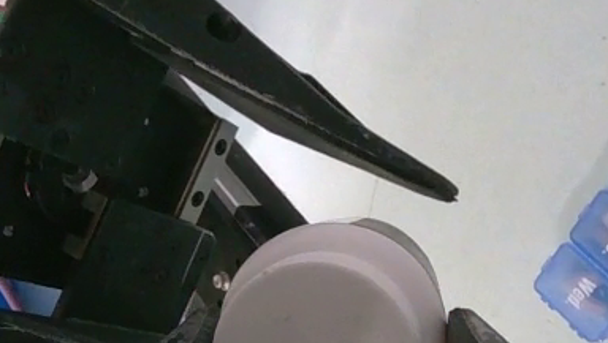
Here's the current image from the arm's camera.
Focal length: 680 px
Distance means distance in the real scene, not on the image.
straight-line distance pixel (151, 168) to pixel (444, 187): 9.5cm
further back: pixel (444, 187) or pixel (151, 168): pixel (151, 168)
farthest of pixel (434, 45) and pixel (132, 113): pixel (434, 45)
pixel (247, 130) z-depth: 49.9cm
